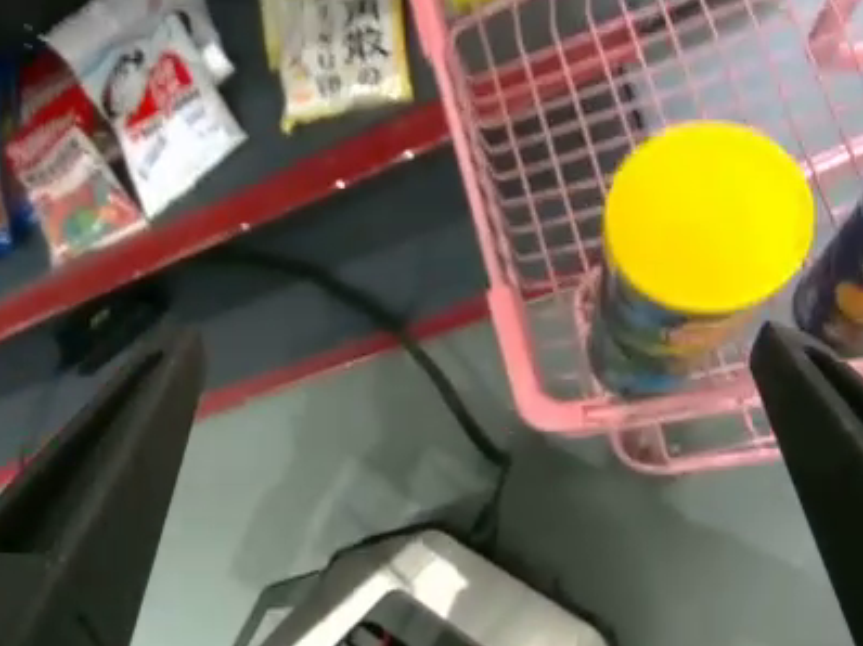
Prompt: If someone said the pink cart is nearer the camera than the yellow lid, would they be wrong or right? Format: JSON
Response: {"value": "wrong"}

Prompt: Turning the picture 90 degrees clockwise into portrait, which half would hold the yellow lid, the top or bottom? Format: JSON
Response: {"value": "bottom"}

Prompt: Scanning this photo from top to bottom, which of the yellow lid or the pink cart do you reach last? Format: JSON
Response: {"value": "the yellow lid"}

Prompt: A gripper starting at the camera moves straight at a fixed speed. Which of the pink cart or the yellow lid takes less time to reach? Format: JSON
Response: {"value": "the yellow lid"}

